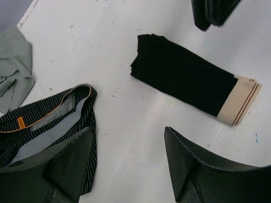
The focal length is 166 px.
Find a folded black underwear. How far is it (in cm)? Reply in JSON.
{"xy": [182, 84], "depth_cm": 31.0}
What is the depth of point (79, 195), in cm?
11.5
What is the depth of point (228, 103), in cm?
28.1
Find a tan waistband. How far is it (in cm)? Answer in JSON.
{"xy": [241, 101], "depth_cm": 27.3}
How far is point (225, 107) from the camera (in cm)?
28.3
